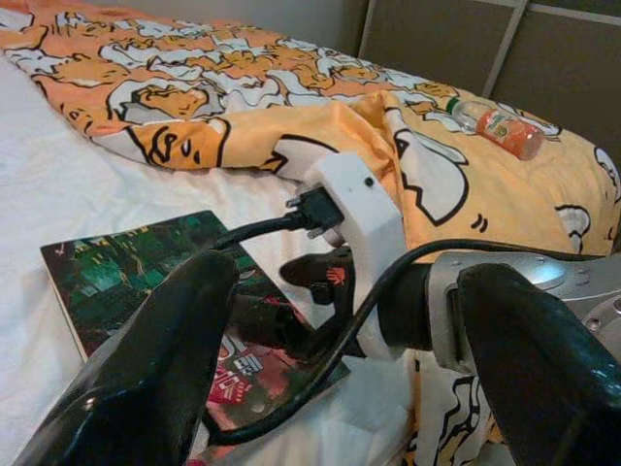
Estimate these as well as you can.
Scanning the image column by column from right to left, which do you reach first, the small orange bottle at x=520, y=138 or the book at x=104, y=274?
The small orange bottle.
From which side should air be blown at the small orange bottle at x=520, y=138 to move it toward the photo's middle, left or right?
Right.
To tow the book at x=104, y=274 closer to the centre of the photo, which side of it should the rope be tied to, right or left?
Right.
